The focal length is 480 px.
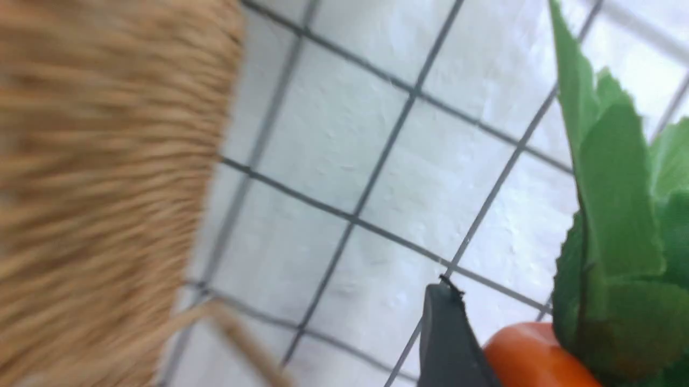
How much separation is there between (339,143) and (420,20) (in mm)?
47

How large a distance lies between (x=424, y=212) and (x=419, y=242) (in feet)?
0.04

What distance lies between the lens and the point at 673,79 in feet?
0.56

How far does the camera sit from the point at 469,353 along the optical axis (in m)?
0.08

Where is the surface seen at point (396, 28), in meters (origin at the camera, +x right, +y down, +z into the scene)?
(0.016, -0.055, 0.157)

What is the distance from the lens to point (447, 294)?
10.6cm

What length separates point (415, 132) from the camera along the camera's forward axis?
0.16m

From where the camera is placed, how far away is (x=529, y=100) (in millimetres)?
164

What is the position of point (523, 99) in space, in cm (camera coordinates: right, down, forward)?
(5.9, -3.4, 16.4)

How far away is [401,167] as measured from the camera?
167mm

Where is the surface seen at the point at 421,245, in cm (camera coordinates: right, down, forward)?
(2.7, 1.7, 17.7)

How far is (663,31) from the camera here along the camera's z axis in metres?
0.17

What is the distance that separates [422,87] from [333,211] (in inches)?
2.04

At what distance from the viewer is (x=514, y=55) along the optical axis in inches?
6.33

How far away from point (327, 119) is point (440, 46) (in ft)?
0.14

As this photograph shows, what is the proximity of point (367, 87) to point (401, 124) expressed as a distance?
17 millimetres

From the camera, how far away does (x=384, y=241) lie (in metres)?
0.17

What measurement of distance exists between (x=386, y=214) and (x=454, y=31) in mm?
65
